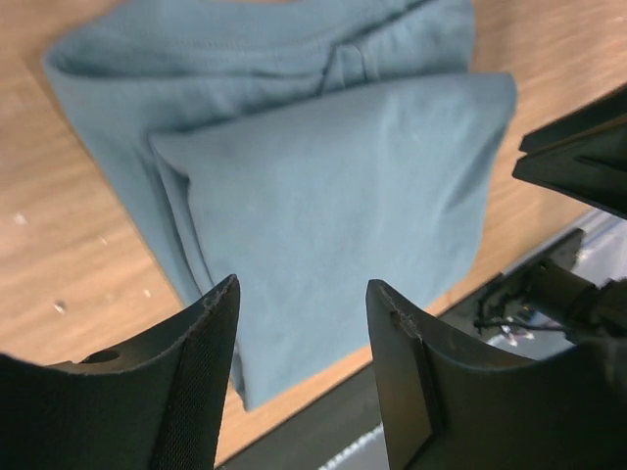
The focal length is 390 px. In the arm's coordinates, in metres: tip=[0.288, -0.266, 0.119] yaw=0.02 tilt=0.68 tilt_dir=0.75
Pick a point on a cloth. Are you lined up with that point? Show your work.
Cloth: at (301, 147)
Where the gripper would land if lowered straight down: (240, 223)
Gap right in the image ≈ 0.034 m
Gap up in the image ≈ 0.038 m
Image right, in the arm's axes = (cos(yaw), sin(yaw)) = (cos(0.02), sin(0.02)) = (1.000, 0.020)
Image up, in the arm's axes = (-sin(yaw), cos(yaw)) = (-0.020, 1.000)
Move = gap right × image right + gap up × image up = 0.034 × (1.000, 0.020) + 0.038 × (-0.020, 1.000) = (0.033, 0.039) m
Target = tip + move = (0.288, -0.266) + (0.033, 0.039) = (0.321, -0.227) m
Distance to move = √(0.033² + 0.039²) = 0.051 m
Lined up (within 0.02 m)? 0.051 ≥ 0.02, so no
